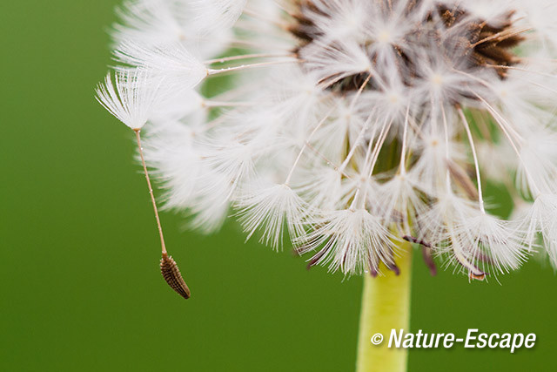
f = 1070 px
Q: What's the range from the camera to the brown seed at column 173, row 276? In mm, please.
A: Somewhere near 76 mm.
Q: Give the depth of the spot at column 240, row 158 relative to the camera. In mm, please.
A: I'd say 82 mm.
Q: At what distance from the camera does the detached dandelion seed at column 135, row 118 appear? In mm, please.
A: 77 mm, roughly.
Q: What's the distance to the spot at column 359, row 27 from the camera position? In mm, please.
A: Looks like 78 mm.
